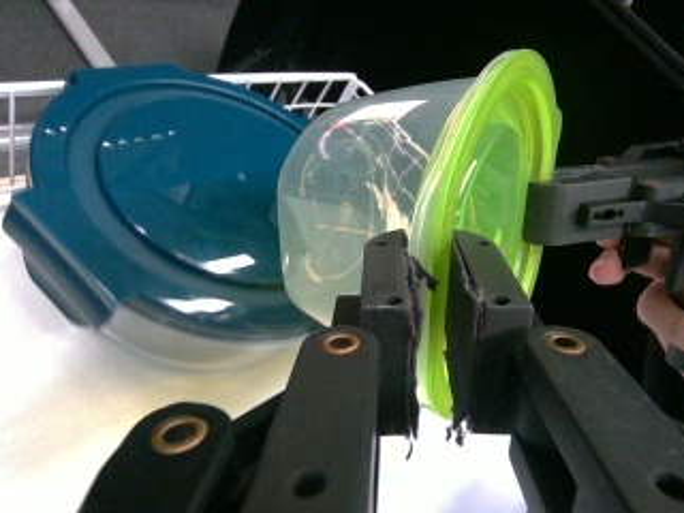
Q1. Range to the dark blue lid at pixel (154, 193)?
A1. 184 mm

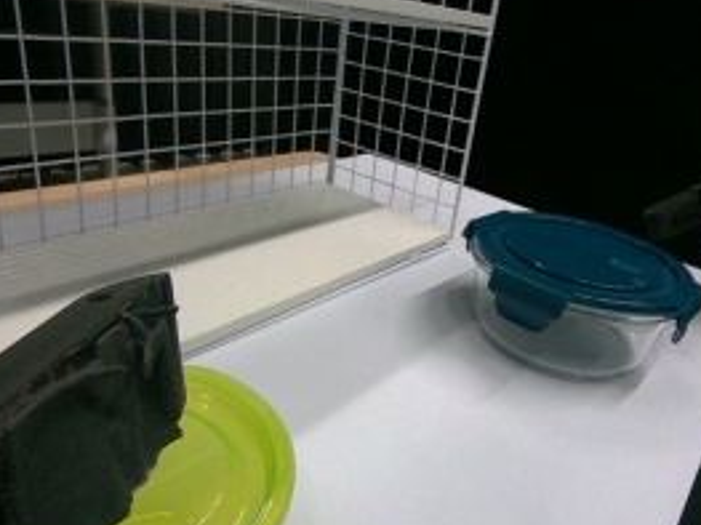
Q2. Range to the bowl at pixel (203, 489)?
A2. 179 mm

